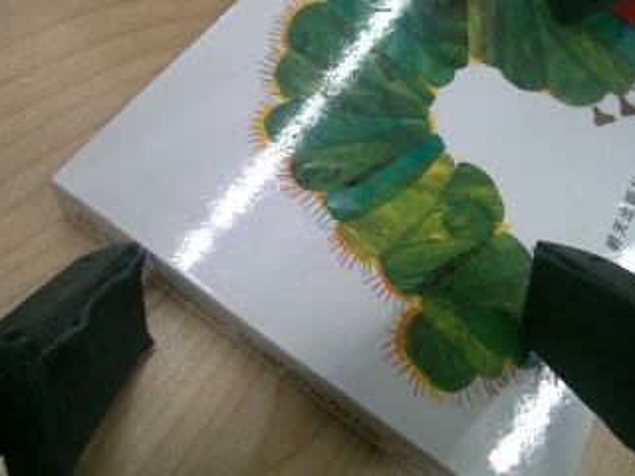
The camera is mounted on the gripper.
<question>Estimate the true distance between the point at x=584, y=46 and the point at x=550, y=292.
(A) 4 in (B) 8 in</question>
<answer>(A)</answer>
<question>Can you tell how far the point at x=522, y=407 is from the camera?
(A) 6 in (B) 4 in</question>
<answer>(B)</answer>
<question>How far from the point at x=270, y=84 is the point at x=532, y=30?
(A) 4 in (B) 6 in</question>
<answer>(A)</answer>
<question>What distance is the point at x=584, y=46 from the camera at?
(A) 6 in (B) 3 in</question>
<answer>(A)</answer>
<question>What's the depth of the point at x=96, y=66 in this frame?
(A) 5 in (B) 10 in</question>
<answer>(A)</answer>
<question>What's the camera's distance to the point at x=550, y=292?
(A) 7 in (B) 3 in (C) 2 in (D) 15 in</question>
<answer>(B)</answer>
<question>how far is the point at x=600, y=427 from the point at x=96, y=66 in real life
(A) 7 in (B) 4 in</question>
<answer>(A)</answer>
